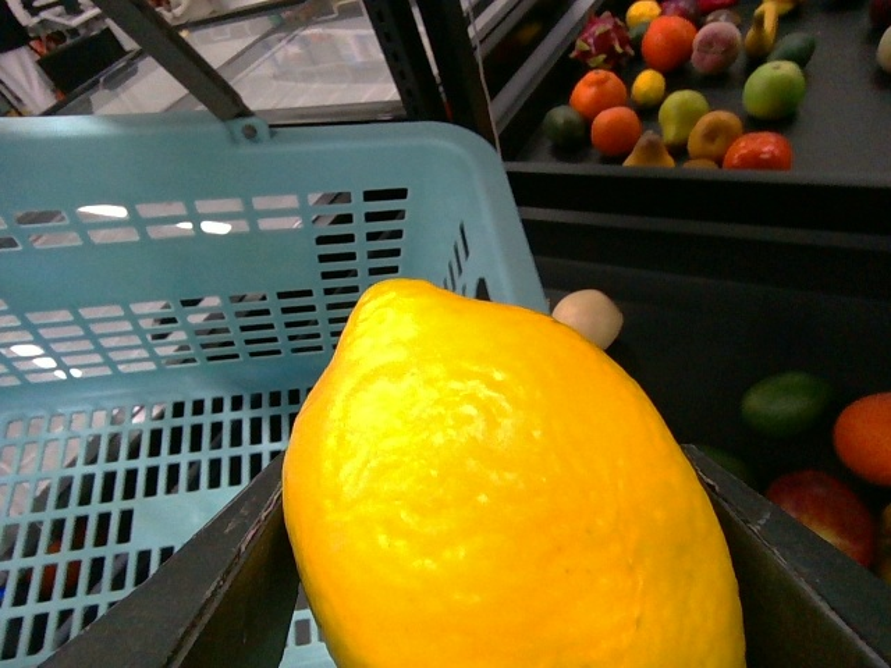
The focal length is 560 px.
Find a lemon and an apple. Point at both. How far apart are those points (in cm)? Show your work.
Lemon: pixel (496, 507), depth ≈ 6.4 cm
Apple: pixel (815, 497), depth ≈ 45.2 cm
Offset in the image plane ≈ 31.8 cm
Depth offset = 45.2 − 6.4 = 38.8 cm
Distance = √(offset in the image plane² + depth offset²) = √(31.8² + 38.8²) = 50.2 cm
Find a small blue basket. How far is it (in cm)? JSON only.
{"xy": [190, 260], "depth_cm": 30.9}
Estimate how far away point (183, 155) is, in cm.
26.4
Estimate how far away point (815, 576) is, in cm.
6.4
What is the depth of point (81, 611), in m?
0.32
